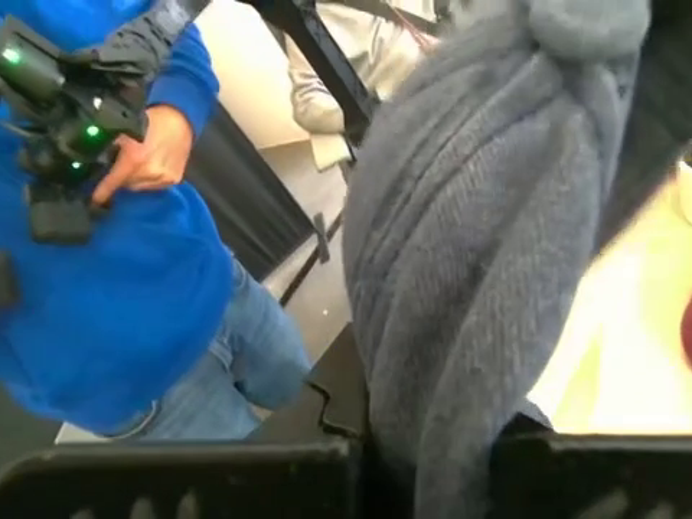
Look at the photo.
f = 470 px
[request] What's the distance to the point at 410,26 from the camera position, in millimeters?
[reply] 1496 mm
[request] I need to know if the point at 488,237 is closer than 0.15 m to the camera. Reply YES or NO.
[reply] YES
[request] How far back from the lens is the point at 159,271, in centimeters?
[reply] 71.0 cm
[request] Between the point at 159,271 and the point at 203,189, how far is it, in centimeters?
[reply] 163.7 cm
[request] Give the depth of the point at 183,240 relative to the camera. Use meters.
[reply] 0.736 m
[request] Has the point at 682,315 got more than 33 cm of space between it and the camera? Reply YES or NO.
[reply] YES
